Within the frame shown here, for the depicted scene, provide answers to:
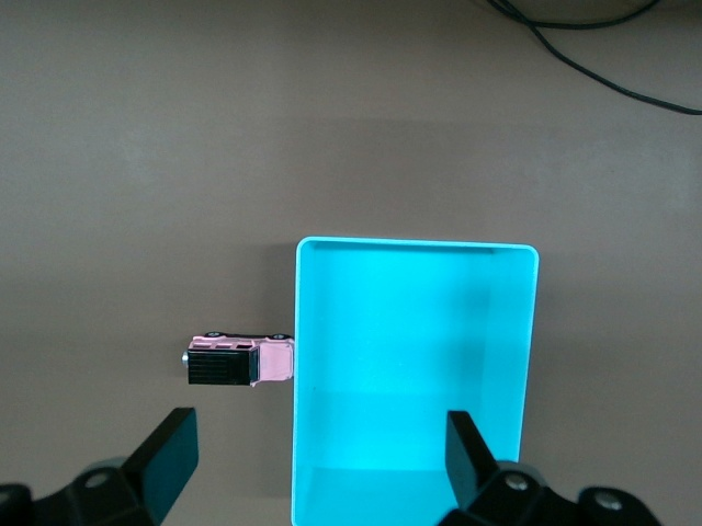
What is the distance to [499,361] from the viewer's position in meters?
0.475

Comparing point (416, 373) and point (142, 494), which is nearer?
point (142, 494)

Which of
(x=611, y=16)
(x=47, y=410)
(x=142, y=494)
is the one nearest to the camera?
(x=142, y=494)

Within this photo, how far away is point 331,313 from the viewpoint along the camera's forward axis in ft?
1.724

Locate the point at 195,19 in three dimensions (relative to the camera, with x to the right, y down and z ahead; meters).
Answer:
(-0.181, -0.282, 0.483)

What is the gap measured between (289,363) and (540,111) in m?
0.425

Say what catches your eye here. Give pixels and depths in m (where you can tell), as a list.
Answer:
- pink jeep toy [236, 361]: 0.483 m
- turquoise bin [416, 246]

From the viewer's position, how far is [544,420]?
1.800 feet

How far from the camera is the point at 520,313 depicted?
1.409 feet

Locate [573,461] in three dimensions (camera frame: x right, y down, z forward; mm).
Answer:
(290, 261, 556)

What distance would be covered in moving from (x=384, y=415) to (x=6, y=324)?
1.590 feet

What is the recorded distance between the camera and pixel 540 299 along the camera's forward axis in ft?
1.739

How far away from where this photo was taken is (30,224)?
1.660 feet

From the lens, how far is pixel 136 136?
49.7cm

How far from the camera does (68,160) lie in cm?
49.8

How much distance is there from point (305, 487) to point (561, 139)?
517 mm

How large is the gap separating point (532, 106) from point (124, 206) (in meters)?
0.502

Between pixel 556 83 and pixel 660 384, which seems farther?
pixel 660 384
